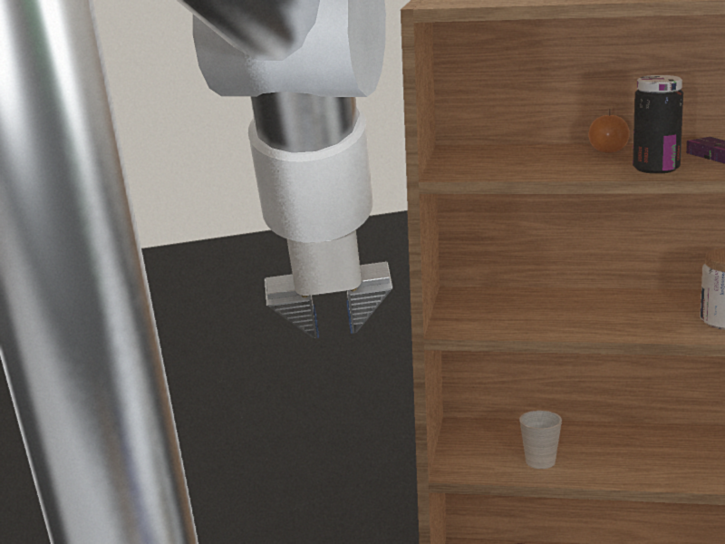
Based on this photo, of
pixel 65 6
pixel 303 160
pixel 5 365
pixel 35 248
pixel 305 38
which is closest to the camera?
pixel 65 6

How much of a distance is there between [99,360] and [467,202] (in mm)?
1504

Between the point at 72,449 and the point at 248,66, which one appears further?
the point at 248,66

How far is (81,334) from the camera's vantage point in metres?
0.456

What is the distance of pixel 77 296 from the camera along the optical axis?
0.449 meters

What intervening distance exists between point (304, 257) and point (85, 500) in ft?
1.039

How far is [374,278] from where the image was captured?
2.672 feet

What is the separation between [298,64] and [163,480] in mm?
257

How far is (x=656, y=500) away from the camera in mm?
1795

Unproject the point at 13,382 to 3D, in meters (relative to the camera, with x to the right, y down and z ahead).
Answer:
(-0.143, 0.045, 0.476)

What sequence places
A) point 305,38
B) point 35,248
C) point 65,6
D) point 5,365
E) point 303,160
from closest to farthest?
point 65,6 < point 35,248 < point 5,365 < point 305,38 < point 303,160

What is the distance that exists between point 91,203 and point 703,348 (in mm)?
1405

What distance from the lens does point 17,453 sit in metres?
3.123

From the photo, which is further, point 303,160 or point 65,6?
point 303,160

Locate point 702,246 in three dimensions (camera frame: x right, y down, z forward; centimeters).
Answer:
(55.4, -4.2, 189.3)

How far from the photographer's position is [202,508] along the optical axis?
280.8cm

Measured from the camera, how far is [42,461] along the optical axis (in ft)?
1.607

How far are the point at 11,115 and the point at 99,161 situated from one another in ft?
0.126

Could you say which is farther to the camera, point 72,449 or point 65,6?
point 72,449

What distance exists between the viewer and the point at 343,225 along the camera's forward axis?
745 mm

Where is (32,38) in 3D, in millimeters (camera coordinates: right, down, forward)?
(-115, -81, 404)

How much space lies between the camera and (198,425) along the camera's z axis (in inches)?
127.24

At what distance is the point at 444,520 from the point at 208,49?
1.584 metres
